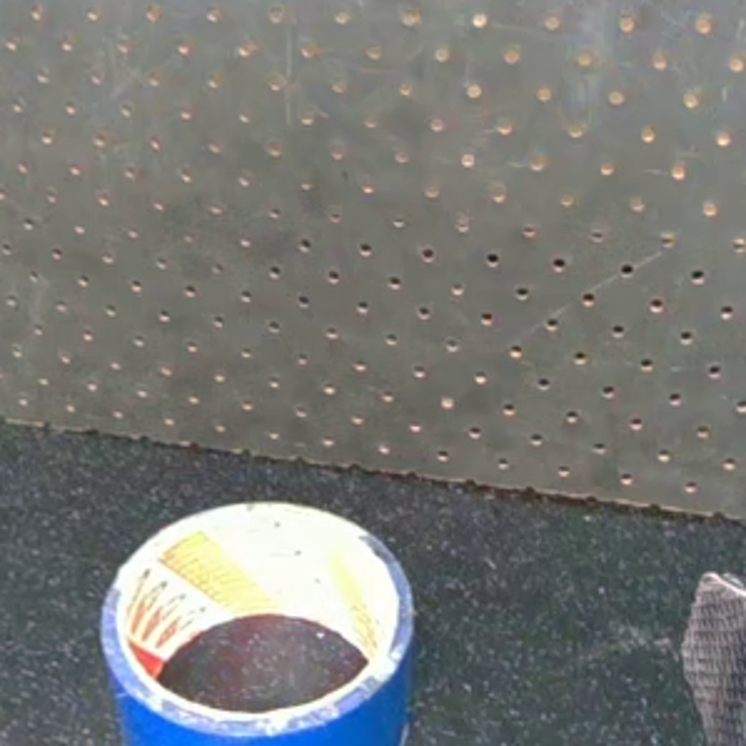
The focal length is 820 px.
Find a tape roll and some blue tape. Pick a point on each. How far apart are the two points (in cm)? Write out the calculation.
Tape roll: pixel (255, 560), depth ~ 27.8 cm
Blue tape: pixel (333, 742), depth ~ 21.0 cm
Difference in the image plane ~ 3.8 cm
Depth difference = 27.8 - 21.0 = 6.8 cm
Total distance = sqrt(difference in the image plane**2 + depth difference**2) = sqrt(3.8**2 + 6.8**2) = 7.8 cm
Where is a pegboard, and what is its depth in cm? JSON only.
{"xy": [615, 218], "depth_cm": 31.3}
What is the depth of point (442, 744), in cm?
25.6
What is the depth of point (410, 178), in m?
0.326
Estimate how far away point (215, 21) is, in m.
0.323
